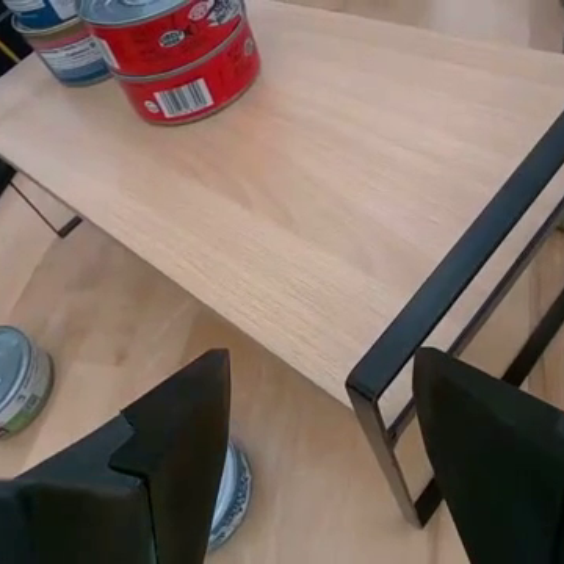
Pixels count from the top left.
> From where this photo was taken, how far away is the red-sided tin at [174, 50]? Answer in centimetres.
About 25.5cm.
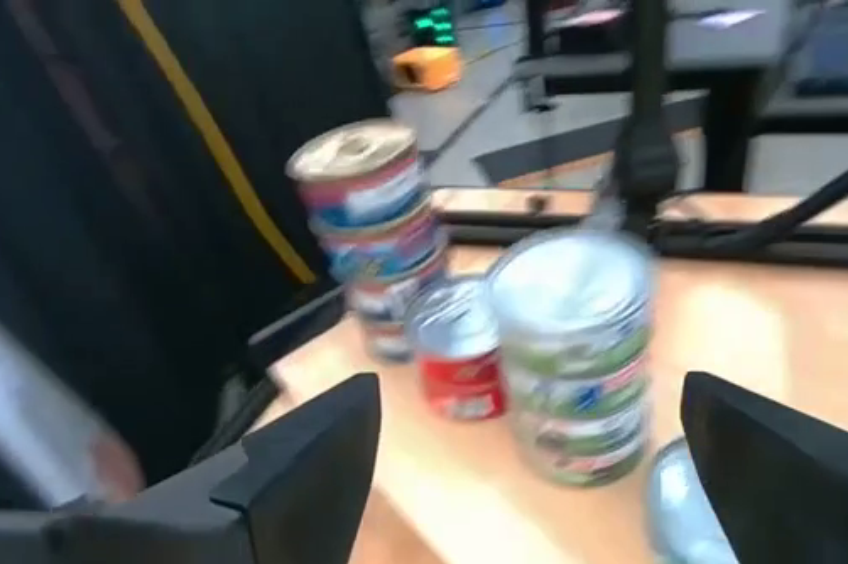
> From where this photo was taken, how far away is the red tin at [463, 352]? Answer in centimetres.
About 35.2cm.
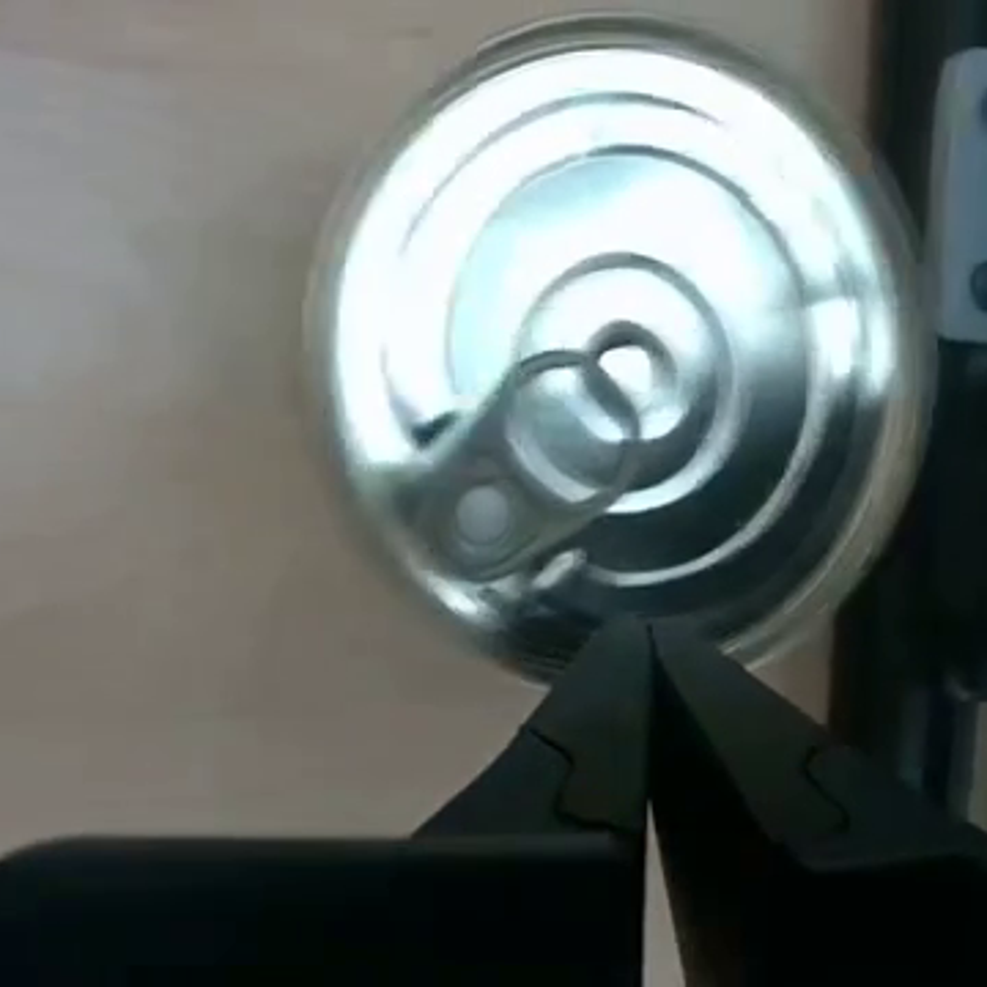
> From where this photo was taken, how far away is the silver pull-tab tin at [615, 426]? Answer in centimetres.
About 11.9cm.
